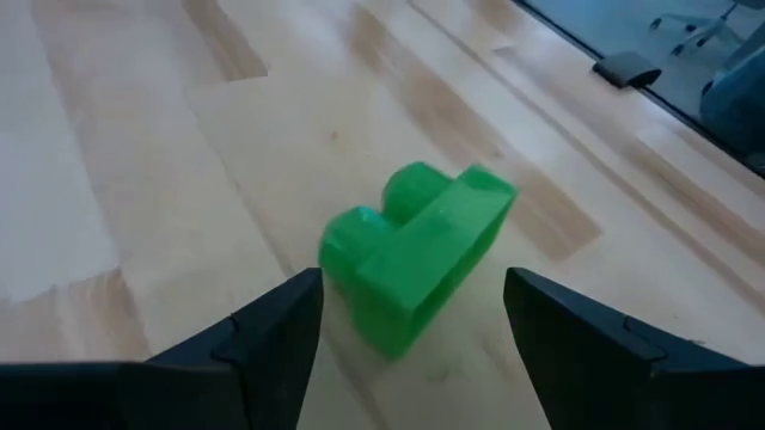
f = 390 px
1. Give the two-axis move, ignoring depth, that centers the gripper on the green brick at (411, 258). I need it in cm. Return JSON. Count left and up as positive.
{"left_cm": 0.3, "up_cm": 0.9}
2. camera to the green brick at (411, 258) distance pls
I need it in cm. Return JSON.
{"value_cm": 10.5}
